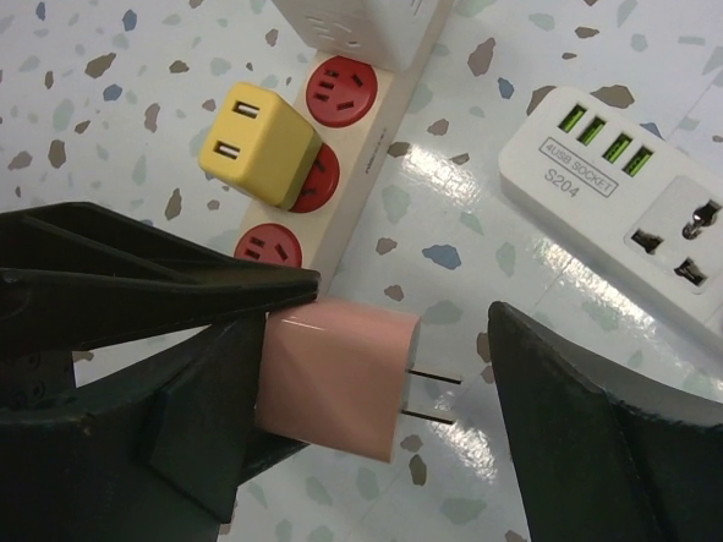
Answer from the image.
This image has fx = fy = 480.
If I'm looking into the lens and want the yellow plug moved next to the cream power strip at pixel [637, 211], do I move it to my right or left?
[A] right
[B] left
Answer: B
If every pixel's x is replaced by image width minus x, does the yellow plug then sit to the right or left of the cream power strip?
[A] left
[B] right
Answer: B
